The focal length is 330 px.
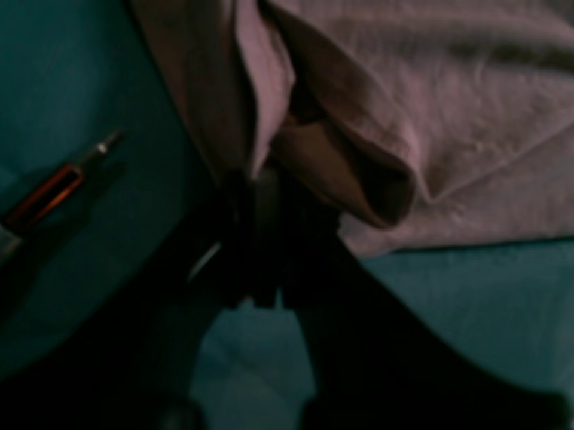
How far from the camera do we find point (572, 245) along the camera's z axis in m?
0.196

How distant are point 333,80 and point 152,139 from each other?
0.064 metres

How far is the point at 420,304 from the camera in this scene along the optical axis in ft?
0.522

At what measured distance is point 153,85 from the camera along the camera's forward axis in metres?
0.099

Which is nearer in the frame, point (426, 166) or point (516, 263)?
point (426, 166)

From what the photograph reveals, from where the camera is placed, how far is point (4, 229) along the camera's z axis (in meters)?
0.087

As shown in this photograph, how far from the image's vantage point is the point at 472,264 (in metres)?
0.168

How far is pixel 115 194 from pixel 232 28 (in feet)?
0.206

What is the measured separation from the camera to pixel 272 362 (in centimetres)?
13.3

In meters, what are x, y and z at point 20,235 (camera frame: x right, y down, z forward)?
(-0.079, 0.006, 0.089)

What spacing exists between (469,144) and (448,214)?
30 mm

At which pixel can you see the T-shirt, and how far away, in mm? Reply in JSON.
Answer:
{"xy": [458, 131], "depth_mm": 143}

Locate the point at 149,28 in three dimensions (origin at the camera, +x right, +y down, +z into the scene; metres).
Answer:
(-0.042, -0.057, 0.096)

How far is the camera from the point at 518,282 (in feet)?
0.607

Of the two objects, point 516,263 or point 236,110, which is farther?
point 516,263

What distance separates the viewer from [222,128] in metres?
0.103

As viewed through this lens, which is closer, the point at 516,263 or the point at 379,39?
the point at 379,39

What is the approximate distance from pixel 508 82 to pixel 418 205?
0.070m
